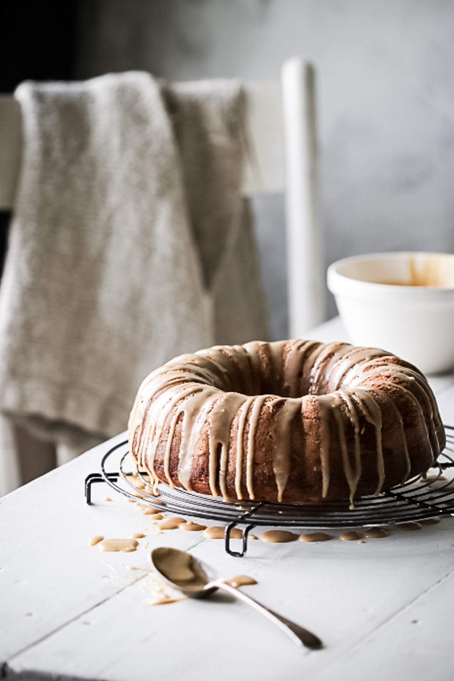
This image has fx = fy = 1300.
The metal spoon appears at a camera distance of 882 mm.
